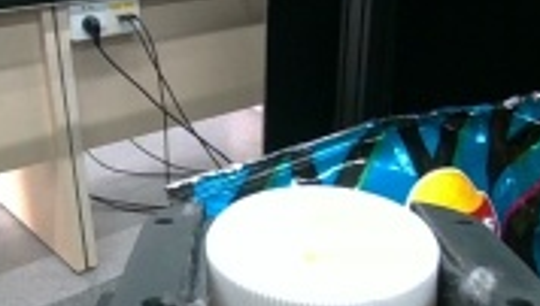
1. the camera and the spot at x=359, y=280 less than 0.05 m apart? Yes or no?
No
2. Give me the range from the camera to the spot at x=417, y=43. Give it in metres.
1.331 m
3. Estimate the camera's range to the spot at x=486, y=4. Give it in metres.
1.202 m
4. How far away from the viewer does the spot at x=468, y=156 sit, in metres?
0.250 m
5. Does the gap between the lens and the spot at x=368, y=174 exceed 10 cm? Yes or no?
Yes
